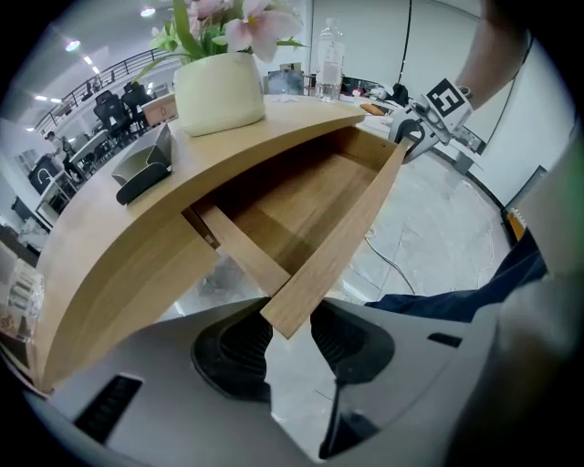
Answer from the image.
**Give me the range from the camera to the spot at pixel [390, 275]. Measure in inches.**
19.3 in

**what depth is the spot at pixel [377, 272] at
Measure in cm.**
49.8 cm

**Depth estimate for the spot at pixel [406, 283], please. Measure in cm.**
46.7 cm

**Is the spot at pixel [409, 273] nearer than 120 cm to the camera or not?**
yes

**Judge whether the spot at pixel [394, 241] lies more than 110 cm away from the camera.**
no

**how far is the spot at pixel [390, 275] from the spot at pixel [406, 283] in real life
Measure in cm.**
9.2 cm

